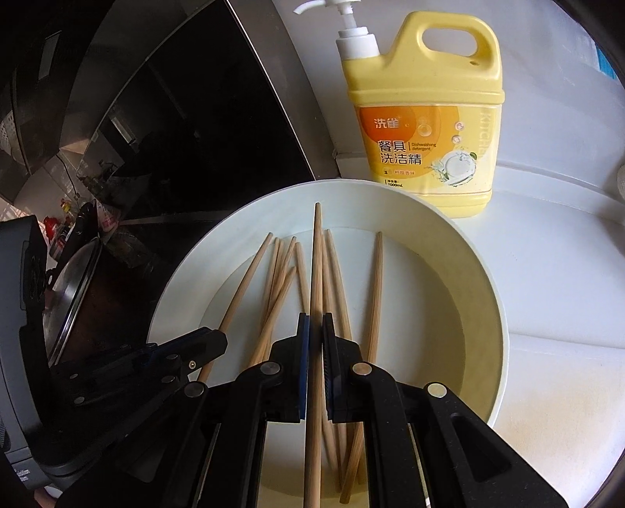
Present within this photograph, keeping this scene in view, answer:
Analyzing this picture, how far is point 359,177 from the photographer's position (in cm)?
31.7

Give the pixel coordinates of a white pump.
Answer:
[354, 39]

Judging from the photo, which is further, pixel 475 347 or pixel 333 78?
pixel 333 78

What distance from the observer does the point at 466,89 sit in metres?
0.114

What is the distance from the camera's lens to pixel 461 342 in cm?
15.2

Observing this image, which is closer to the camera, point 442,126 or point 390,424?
point 390,424

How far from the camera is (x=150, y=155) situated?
31.4 centimetres

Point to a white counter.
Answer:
[555, 250]

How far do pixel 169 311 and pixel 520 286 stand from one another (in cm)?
35.4

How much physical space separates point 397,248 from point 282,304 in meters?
0.120

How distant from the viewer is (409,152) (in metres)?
0.182

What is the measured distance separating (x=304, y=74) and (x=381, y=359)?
0.305 metres

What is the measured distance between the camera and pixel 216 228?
235mm

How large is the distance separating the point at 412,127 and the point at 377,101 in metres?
0.036

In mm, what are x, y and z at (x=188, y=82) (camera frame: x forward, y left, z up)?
(178, 138, 203)

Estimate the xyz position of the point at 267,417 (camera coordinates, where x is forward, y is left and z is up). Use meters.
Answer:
(0.064, 0.015, -0.047)

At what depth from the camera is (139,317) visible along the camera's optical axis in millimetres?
223

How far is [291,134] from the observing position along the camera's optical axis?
0.721 feet

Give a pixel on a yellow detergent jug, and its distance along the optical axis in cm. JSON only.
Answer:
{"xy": [426, 129], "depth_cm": 15.7}

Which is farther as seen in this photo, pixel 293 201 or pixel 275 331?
pixel 293 201
